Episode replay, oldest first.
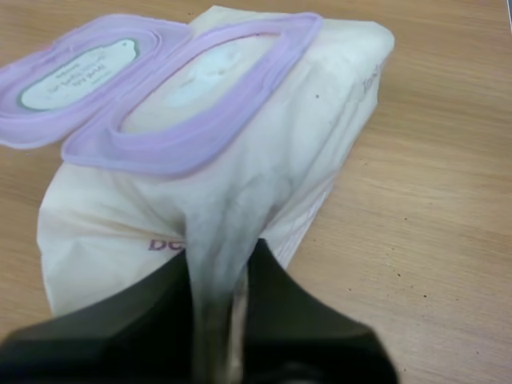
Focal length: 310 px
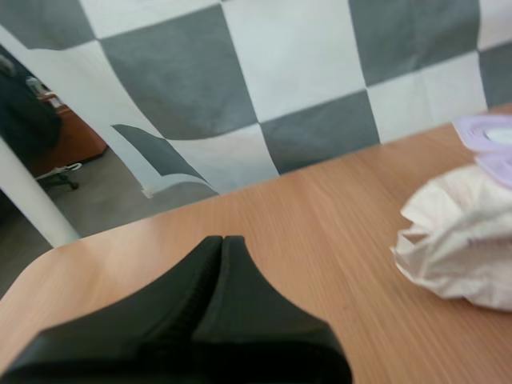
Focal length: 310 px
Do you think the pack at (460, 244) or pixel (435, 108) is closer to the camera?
The pack at (460, 244).

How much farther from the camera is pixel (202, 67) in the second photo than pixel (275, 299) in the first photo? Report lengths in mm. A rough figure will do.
327 mm.

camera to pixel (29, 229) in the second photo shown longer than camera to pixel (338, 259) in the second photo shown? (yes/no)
Yes.

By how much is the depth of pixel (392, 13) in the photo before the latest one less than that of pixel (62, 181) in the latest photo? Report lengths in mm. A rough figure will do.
2210 mm.

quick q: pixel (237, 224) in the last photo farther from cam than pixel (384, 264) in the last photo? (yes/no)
Yes.

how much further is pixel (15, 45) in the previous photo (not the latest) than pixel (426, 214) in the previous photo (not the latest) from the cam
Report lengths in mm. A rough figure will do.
Roughly 47 mm.

